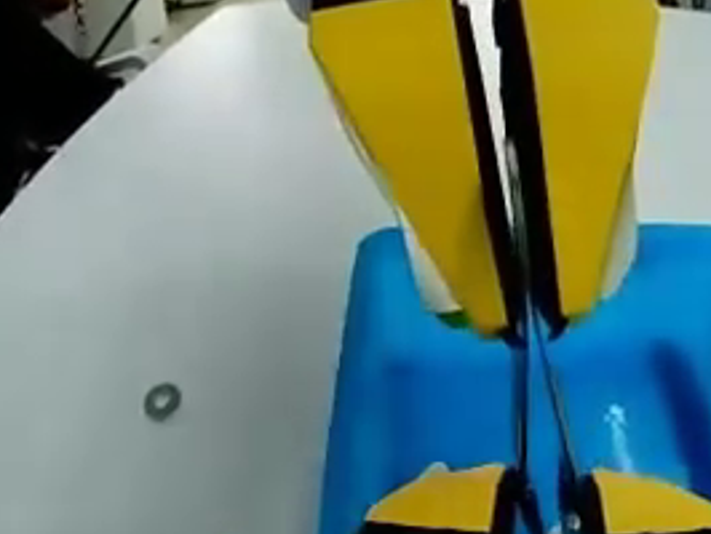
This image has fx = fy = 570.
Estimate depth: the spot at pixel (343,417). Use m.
0.132 m
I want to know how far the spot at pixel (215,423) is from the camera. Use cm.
19.1 cm
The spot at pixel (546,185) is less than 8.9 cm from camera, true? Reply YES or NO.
YES
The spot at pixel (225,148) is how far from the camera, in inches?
13.7 in
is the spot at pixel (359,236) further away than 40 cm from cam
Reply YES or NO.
NO
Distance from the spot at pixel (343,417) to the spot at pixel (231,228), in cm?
16.7 cm
